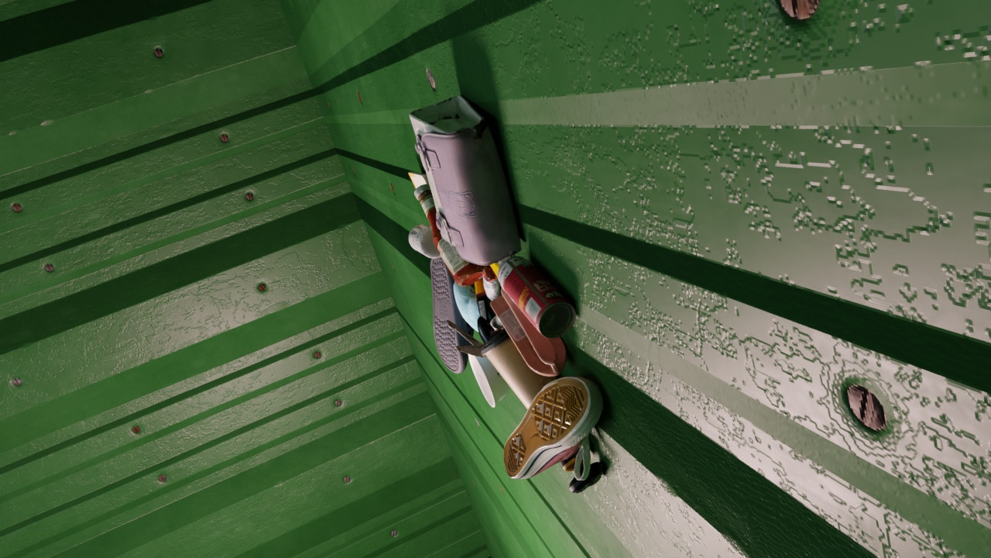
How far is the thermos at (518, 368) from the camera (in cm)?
108.2
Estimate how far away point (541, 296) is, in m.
0.903
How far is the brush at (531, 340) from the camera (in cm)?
99.6
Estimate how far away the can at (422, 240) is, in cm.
143.0
